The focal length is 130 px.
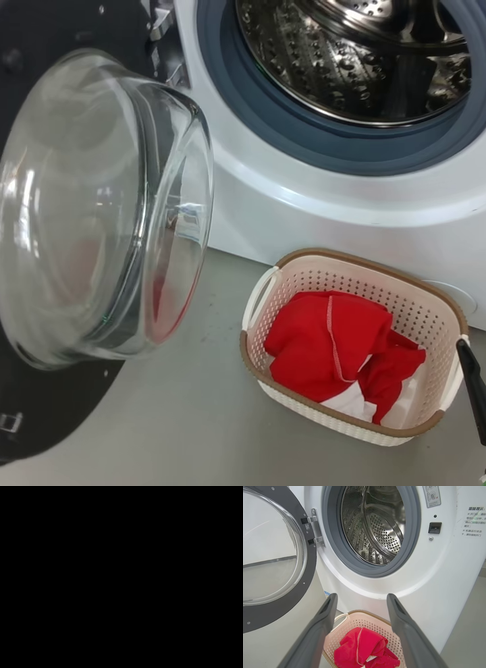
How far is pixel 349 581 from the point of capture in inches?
20.92

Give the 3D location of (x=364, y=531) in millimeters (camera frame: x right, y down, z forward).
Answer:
(0, -253, 695)

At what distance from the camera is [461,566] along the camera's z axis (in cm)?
25.6

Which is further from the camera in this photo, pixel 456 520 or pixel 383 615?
pixel 383 615

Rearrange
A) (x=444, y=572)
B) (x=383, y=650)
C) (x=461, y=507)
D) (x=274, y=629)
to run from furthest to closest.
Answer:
(x=274, y=629)
(x=383, y=650)
(x=444, y=572)
(x=461, y=507)

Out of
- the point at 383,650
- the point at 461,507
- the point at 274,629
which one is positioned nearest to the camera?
the point at 461,507

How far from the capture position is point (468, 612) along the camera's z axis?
0.642m

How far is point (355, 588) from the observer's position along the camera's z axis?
0.520m

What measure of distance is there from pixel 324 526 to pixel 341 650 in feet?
1.511

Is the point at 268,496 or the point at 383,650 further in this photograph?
the point at 383,650

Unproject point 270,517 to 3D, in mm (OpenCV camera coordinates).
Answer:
(-289, -183, 354)

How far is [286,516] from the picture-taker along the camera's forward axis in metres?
0.385

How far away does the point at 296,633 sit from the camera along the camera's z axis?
616mm

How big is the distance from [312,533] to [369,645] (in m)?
0.455

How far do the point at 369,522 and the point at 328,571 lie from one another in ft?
1.181

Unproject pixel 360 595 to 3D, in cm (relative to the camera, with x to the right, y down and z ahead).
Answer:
(-1.5, 7.4, 50.0)

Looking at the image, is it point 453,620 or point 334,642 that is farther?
point 334,642

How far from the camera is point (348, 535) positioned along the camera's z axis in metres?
0.607

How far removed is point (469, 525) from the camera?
219 mm

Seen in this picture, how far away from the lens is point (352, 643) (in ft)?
1.419

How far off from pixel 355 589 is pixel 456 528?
1.249ft

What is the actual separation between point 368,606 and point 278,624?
1.820 feet

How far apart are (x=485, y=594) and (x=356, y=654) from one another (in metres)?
0.827
